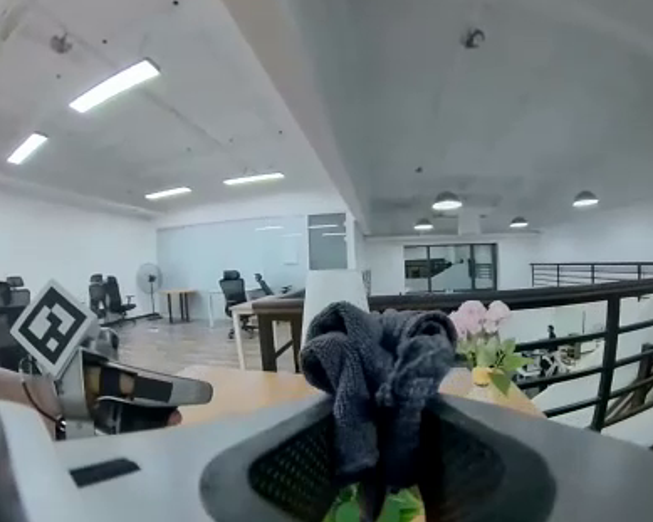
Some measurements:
the surface at column 358, row 398 distance from lens - 0.09 m.
depth to the surface at column 465, row 96 - 2.43 m.
further back: the surface at column 385, row 383 or the surface at column 591, row 64 - The surface at column 591, row 64.
distance camera to the surface at column 438, row 104 - 2.66 m.
